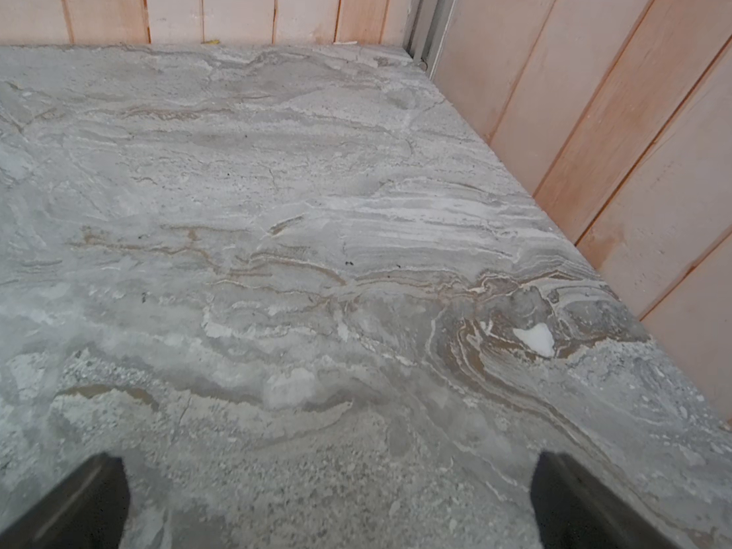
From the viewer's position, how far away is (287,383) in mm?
201

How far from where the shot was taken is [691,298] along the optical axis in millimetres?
291

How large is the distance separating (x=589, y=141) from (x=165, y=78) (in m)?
0.324

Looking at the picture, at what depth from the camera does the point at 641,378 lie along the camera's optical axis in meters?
0.248

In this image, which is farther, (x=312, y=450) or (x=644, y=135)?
(x=644, y=135)

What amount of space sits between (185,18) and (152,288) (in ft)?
0.926

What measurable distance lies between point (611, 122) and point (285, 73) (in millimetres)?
255

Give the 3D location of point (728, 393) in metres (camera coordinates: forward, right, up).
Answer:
(0.284, 0.209, -0.062)

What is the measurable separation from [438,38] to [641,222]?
0.836ft

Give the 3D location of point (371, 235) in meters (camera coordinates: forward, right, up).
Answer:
(0.270, 0.002, 0.024)

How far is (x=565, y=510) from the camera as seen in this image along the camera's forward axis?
9.2 centimetres

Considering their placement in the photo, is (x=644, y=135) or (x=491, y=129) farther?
(x=491, y=129)

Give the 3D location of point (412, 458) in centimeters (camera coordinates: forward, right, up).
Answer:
(19.5, 1.8, -7.0)

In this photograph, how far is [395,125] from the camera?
0.353 m

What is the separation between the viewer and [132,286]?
0.212 meters

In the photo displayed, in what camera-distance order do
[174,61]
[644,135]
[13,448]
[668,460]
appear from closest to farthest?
[13,448] → [668,460] → [644,135] → [174,61]

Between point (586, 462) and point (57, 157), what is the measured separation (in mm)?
320

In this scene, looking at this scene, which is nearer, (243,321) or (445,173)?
(243,321)

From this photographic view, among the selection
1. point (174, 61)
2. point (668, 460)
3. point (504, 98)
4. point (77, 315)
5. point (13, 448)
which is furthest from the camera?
point (504, 98)

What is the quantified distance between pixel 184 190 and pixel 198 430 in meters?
0.139

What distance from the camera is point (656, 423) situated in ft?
0.766

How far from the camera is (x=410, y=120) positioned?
36.4 centimetres

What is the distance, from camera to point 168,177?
0.859 feet
